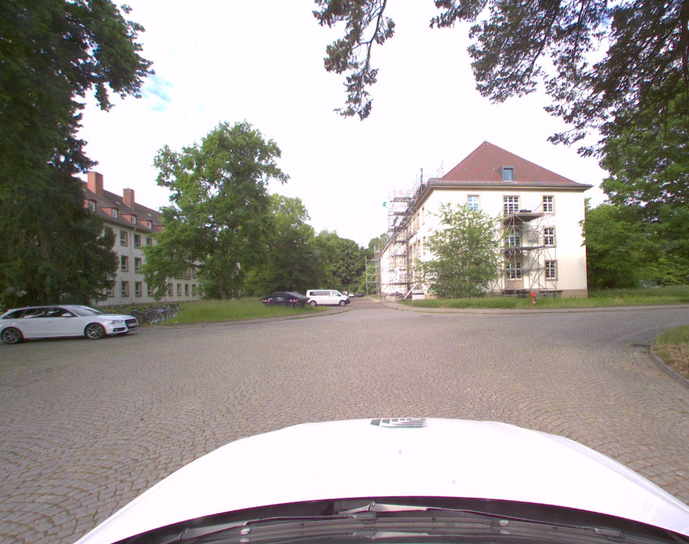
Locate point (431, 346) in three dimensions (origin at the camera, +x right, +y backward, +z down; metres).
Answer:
(2.40, -8.91, 1.99)

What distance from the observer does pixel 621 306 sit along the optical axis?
2017cm

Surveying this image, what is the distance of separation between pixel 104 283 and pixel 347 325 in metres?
27.0

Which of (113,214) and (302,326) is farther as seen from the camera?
(113,214)

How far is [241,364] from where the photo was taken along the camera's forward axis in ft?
26.2

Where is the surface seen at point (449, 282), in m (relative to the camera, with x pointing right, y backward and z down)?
(8.89, -27.42, 0.89)

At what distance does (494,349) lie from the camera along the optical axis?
814 cm

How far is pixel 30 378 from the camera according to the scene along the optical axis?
8226mm

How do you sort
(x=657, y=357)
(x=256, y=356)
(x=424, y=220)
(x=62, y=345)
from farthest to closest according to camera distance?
1. (x=424, y=220)
2. (x=62, y=345)
3. (x=256, y=356)
4. (x=657, y=357)

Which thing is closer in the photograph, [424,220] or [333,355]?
[333,355]

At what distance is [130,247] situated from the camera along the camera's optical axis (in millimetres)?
54170

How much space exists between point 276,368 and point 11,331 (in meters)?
13.5

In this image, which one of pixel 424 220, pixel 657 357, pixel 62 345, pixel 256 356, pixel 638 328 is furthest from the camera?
pixel 424 220

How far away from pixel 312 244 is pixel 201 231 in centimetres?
2874

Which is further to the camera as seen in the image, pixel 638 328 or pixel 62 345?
pixel 62 345

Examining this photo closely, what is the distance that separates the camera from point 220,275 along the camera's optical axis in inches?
1742

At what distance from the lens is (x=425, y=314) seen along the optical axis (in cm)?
2120

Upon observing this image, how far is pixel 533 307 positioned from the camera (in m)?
21.5

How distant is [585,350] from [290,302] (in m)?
21.9

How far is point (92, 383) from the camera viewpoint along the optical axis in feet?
23.8

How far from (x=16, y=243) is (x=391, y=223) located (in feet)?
123

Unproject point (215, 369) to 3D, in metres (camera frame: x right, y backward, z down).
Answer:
(-2.66, -7.64, 2.05)

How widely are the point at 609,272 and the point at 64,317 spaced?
58.4 m
